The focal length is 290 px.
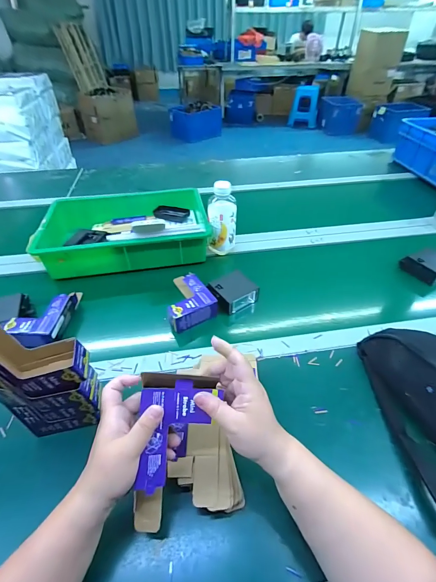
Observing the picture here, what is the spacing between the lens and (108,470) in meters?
0.30

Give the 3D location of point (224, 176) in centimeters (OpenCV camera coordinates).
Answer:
(2.7, -51.7, 130.7)

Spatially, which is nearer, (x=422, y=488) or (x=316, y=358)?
(x=422, y=488)

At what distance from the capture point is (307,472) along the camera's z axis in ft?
1.04

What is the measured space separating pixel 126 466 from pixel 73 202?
2.463 feet

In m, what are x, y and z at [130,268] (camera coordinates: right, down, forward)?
(-0.218, -0.055, 0.720)

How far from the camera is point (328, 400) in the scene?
1.585ft

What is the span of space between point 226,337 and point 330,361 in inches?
9.42

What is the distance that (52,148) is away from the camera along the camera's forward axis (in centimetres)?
184.9

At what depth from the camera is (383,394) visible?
0.48 meters

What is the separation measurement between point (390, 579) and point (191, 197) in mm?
834

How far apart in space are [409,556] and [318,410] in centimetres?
20.0

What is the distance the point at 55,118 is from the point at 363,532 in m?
2.47

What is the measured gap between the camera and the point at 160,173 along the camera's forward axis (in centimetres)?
127.1

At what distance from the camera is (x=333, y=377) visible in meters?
0.51

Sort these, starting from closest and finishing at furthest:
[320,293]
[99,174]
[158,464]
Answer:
1. [158,464]
2. [99,174]
3. [320,293]

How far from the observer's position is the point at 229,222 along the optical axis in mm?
717

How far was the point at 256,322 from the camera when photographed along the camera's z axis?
142.7 centimetres

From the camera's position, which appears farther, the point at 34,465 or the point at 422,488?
the point at 34,465

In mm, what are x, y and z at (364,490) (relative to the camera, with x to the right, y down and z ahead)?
(200, 272, 395)

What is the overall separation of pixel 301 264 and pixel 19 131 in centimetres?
162.2

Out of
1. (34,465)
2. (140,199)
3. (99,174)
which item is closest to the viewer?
(34,465)

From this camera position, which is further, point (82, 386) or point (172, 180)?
point (172, 180)
